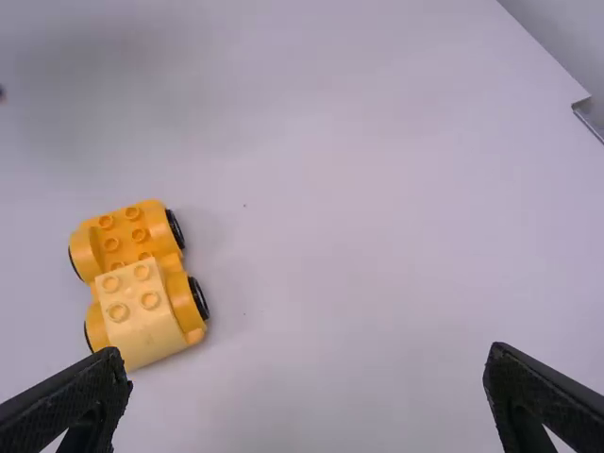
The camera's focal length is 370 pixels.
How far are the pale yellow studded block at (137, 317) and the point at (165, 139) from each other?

14.6 centimetres

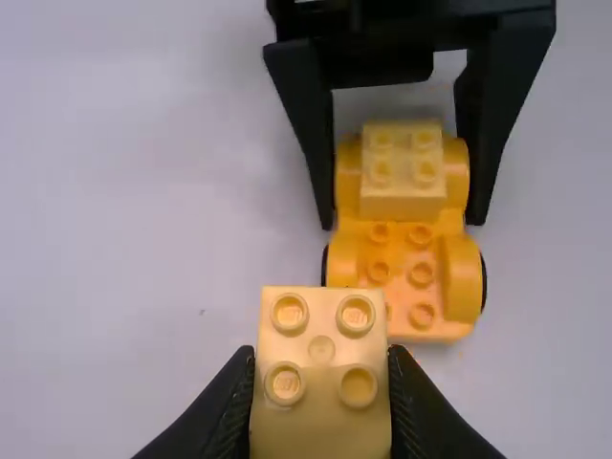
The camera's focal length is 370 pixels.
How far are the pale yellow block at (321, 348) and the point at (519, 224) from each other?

13.2 centimetres

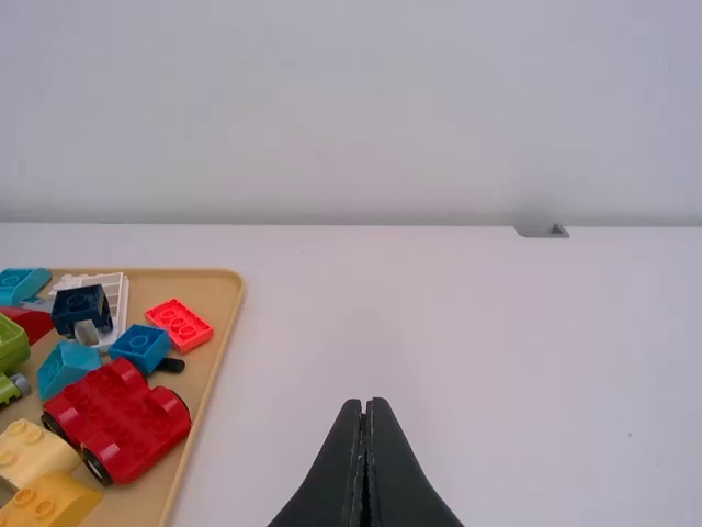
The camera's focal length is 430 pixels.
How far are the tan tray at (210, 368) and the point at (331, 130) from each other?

32.2 centimetres

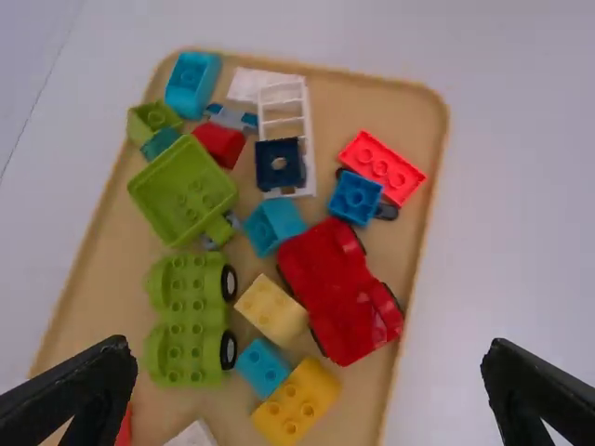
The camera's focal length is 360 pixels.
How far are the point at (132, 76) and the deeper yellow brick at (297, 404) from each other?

31.9 centimetres

